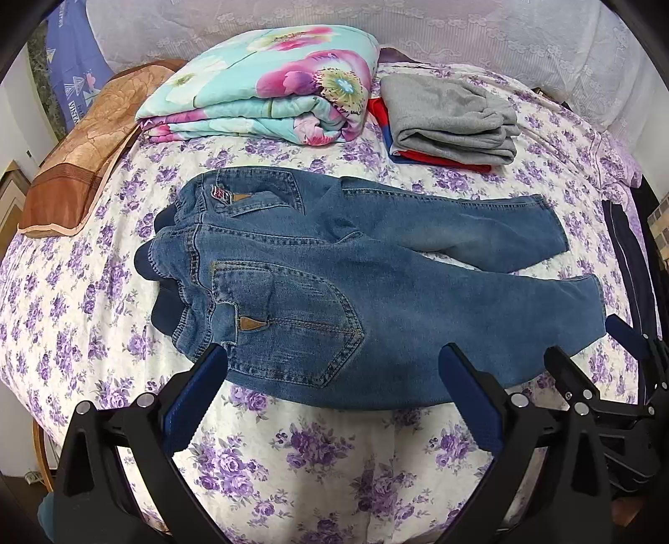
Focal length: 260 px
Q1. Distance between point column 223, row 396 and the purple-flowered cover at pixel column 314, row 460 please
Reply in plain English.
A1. Estimated: 10.6 centimeters.

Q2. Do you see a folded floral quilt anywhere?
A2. yep

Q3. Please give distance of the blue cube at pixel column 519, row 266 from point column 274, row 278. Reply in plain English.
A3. I'd need a view that shows the blue cube, and this one doesn't.

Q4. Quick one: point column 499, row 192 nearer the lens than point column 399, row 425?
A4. nope

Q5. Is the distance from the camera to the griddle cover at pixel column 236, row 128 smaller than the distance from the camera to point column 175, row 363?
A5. No griddle cover in view, so I can't say.

